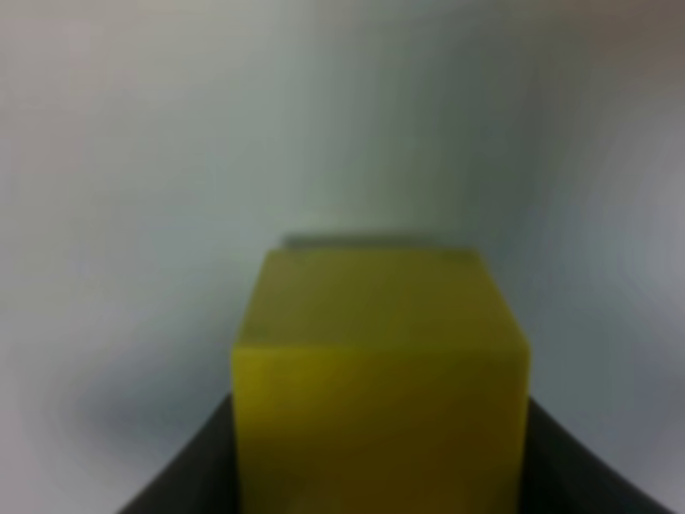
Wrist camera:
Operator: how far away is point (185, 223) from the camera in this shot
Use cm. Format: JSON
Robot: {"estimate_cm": 12}
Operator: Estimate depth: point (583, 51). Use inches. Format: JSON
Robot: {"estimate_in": 5}
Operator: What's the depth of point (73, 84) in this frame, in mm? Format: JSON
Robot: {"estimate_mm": 113}
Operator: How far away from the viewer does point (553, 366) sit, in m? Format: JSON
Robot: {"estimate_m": 0.14}
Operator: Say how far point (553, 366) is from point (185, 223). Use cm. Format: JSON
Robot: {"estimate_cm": 8}
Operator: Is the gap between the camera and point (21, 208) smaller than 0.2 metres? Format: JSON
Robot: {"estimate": true}
